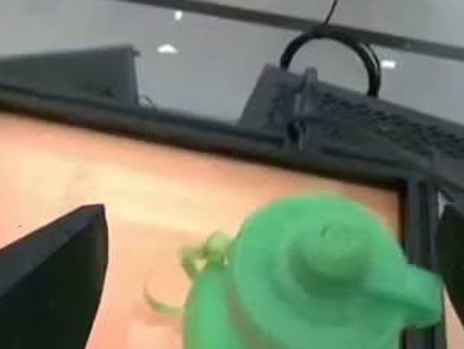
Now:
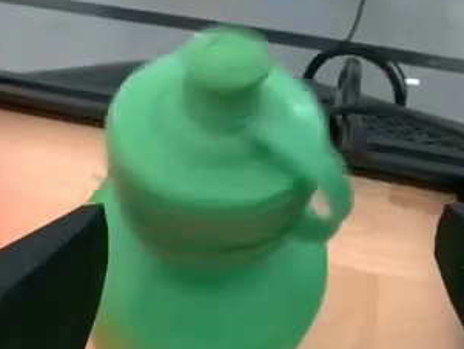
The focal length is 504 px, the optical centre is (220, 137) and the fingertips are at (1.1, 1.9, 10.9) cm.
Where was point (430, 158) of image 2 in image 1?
[376, 161]
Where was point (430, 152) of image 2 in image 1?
[376, 156]
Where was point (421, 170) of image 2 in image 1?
[368, 172]
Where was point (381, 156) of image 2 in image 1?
[333, 159]
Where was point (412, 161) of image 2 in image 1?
[360, 164]
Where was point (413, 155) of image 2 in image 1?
[362, 158]
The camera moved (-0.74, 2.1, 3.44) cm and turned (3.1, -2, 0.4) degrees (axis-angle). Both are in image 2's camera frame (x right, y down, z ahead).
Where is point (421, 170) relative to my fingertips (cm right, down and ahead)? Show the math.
Same point in image 1: (368, 172)
Lens distortion: small
Corrected for the turn = (368, 172) rotated by (-3.1, 2, -0.4) degrees = (388, 199)
Disparity in x = 388 - 421 = -33 px
Pixels from centre = 388 - 220 = 168 px
Depth = (focal length × move right - pixels from centre × move ahead) / disparity = (504 × (-0.74) - 168 × 3.44) / (-33) = (-372.96 - 577.92) / (-33) = -950.88 / (-33) = 28.8 cm
Right of the camera = (x - centre x) × depth / focal length = (421 - 220) × 28.8 / 504 = 11.5 cm
Down from the camera = (y - centre y) × depth / focal length = (170 - 137) × 28.8 / 504 = 1.9 cm
Offset = (right, down, depth) - fingertips = (11.5, 1.9, 28.8) - (1.1, 1.9, 10.9) = (10.4, 0.0, 17.9) cm
Is that point where the fingertips would close? no
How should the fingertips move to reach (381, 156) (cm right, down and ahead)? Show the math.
Same point in image 1: (333, 159)
Lens distortion: small
Corrected for the turn = (333, 159) rotated by (-3.1, 2, -0.4) degrees = (352, 186)
Disparity in y = 186 - 156 = 30 px
Pixels from centre = 186 - 137 = 49 px
Depth = (focal length × move down - pixels from centre × move ahead) / disparity = (504 × 2.1 - 49 × 3.44) / 30 = (1058.4 - 168.56) / 30 = 889.84 / 30 = 29.7 cm
Right of the camera = (x - centre x) × depth / focal length = (381 - 220) × 29.7 / 504 = 9.5 cm
Down from the camera = (y - centre y) × depth / focal length = (156 - 137) × 29.7 / 504 = 1.1 cm
Offset = (right, down, depth) - fingertips = (9.5, 1.1, 29.7) - (1.1, 1.9, 10.9) = (8.4, -0.8, 18.8) cm
Is that point where the fingertips would close? no
